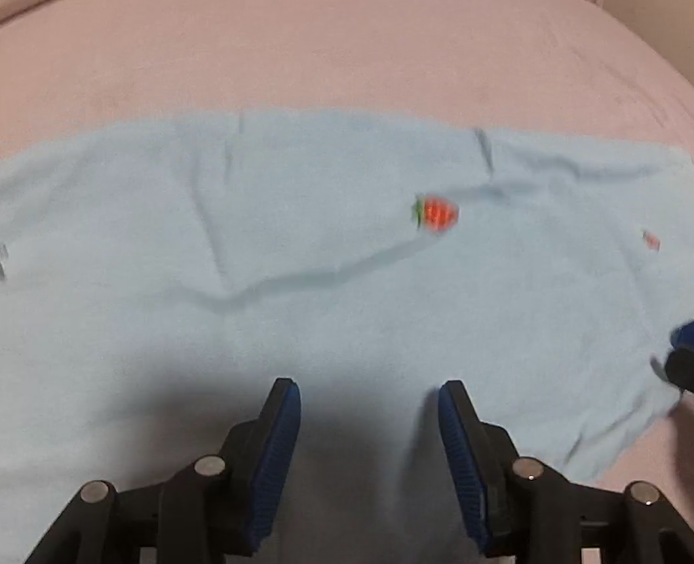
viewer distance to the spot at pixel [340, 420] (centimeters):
12.1
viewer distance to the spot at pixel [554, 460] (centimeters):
11.9
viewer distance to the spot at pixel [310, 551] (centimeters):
10.0
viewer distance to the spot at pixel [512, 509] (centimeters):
6.6
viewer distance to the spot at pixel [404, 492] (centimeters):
11.2
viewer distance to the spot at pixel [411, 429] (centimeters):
12.2
